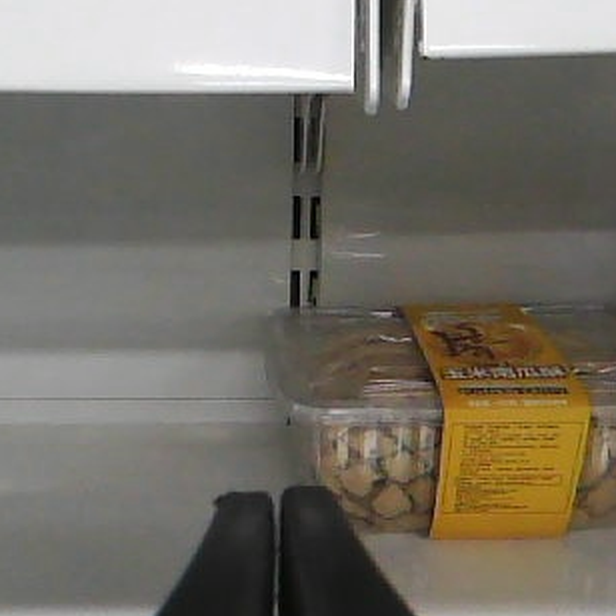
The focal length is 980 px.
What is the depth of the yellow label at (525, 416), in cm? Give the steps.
True size ≈ 7.6 cm
Edge pixels: (443, 425), (592, 409)
Size in the image = √((592 − 443)² + (425 − 409)²) = 150 px
Distance from the camera = focal length × true size ÷ size in the image = 980 × 7.6 ÷ 150 = 49.7 cm
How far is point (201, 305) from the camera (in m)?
0.655
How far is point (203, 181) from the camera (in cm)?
62.6
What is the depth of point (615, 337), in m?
0.592
